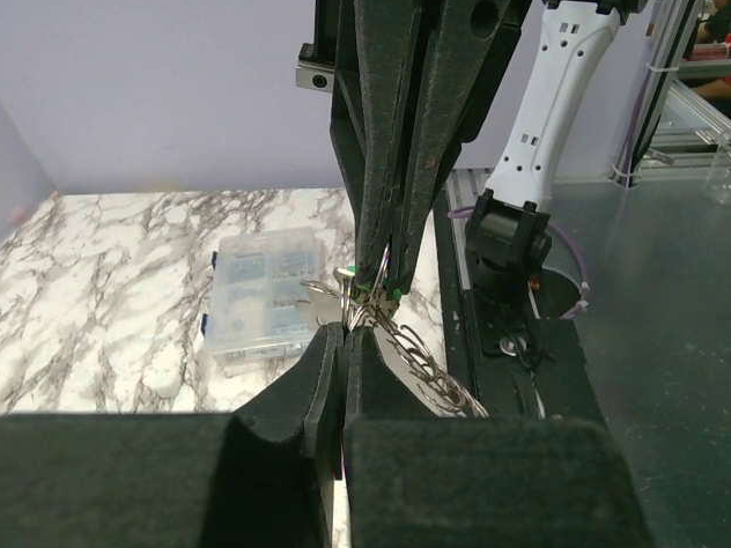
Camera-to-surface at column 608, row 154 range (inches)?
Answer: 30.1 inches
From the surface at column 662, row 32, how far is the surface at column 318, row 487 (inches)?
Answer: 30.8 inches
Say which is more distant from the camera: the surface at column 364, row 201 or the surface at column 673, row 249.
Answer: the surface at column 673, row 249
Going by depth from the camera, is the surface at column 701, row 238 the nearer one relative to the surface at column 318, row 487? (yes/no)
Answer: no
ok so the surface at column 596, row 330 and the surface at column 662, row 32, which one is further away from the camera in this shot
Answer: the surface at column 662, row 32
